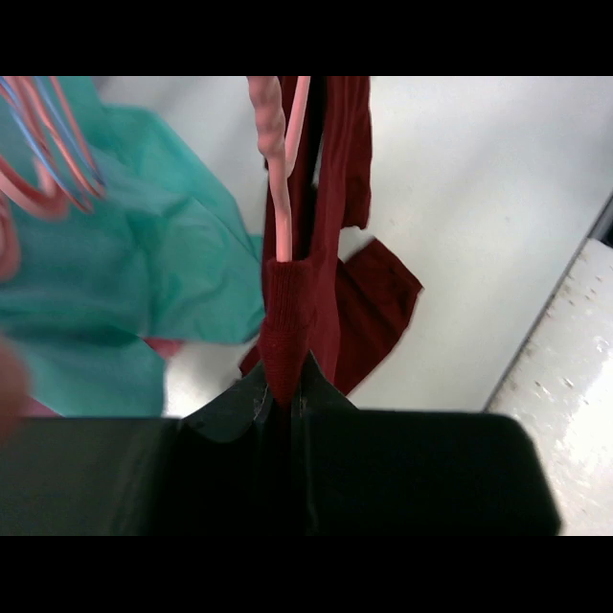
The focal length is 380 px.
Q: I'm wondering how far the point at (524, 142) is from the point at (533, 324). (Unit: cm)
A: 24.9 centimetres
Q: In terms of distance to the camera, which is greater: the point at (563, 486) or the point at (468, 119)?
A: the point at (468, 119)
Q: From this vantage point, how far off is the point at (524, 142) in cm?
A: 50.1 centimetres
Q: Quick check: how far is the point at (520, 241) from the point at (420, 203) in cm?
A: 13.7 centimetres
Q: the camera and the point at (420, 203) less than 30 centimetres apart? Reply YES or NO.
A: NO
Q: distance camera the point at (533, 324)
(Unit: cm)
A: 46.1 centimetres
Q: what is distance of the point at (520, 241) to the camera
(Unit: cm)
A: 47.9 centimetres
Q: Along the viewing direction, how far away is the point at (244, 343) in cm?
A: 48.6 centimetres
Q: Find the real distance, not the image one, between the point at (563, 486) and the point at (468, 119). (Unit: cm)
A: 48.0 centimetres
